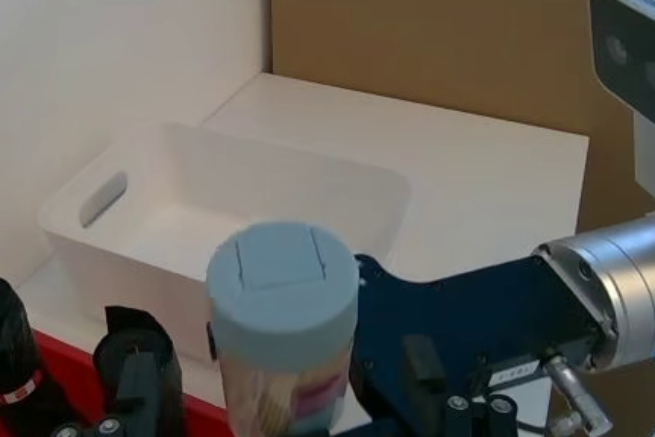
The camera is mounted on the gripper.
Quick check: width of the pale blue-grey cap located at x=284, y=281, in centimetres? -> 4.4
